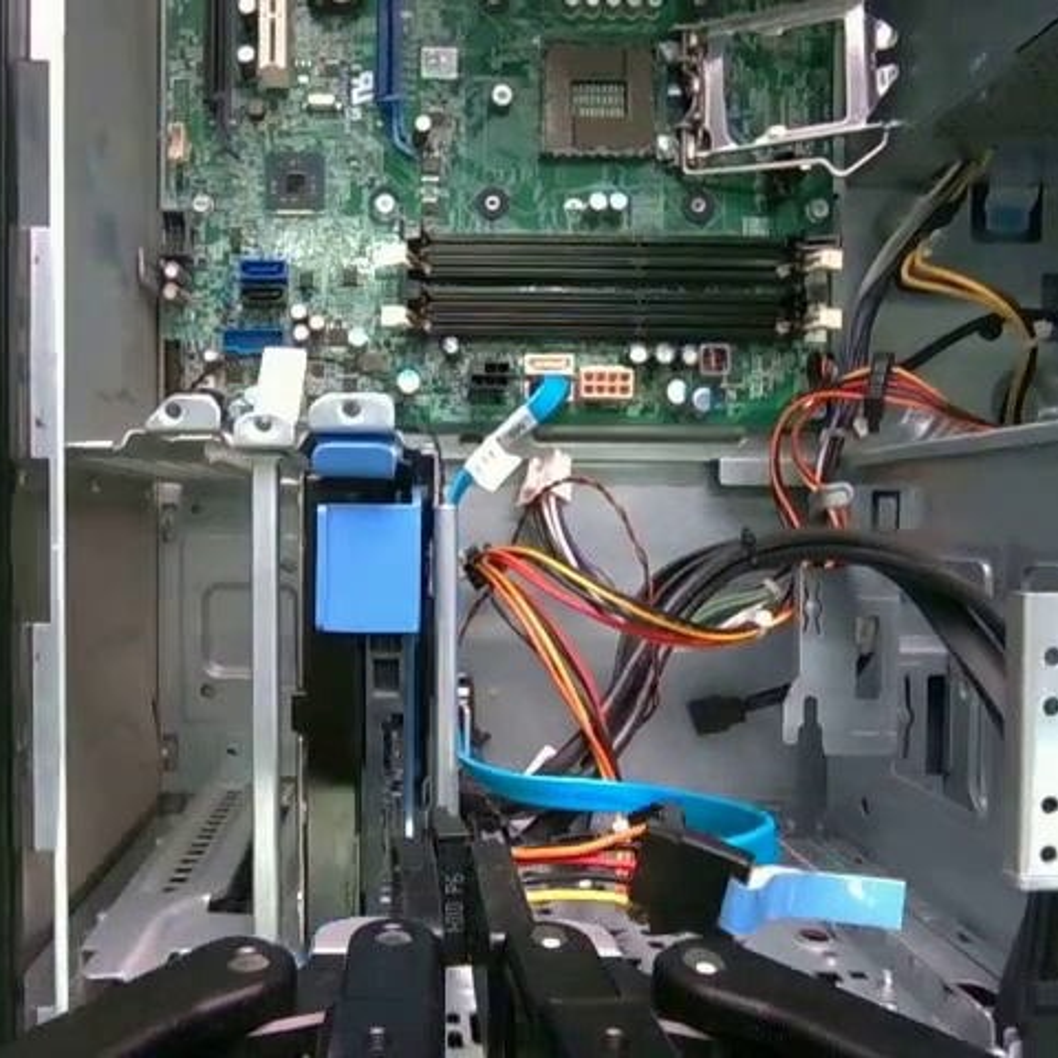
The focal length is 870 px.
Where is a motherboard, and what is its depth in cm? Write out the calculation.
Position in the image: (439, 197)
Edges: (164, 214), (832, 214)
Size in the image = 832 - 164 = 668 px
Real size ~ 24.1 cm
Depth = focal length * real size / size in the image = 870 * 24.1 / 668 = 31.4 cm
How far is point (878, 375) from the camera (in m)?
0.282
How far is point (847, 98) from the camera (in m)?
0.296
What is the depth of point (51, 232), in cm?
16.6
